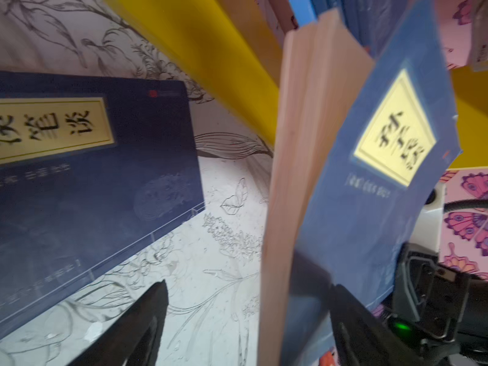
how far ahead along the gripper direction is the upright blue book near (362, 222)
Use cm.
1.9 centimetres.

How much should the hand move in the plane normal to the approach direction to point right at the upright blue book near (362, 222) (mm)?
57 millimetres right and 25 millimetres up.

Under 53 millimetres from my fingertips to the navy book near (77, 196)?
Nope.

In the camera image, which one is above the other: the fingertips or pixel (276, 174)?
Pixel (276, 174).

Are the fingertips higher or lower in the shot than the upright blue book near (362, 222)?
Lower.

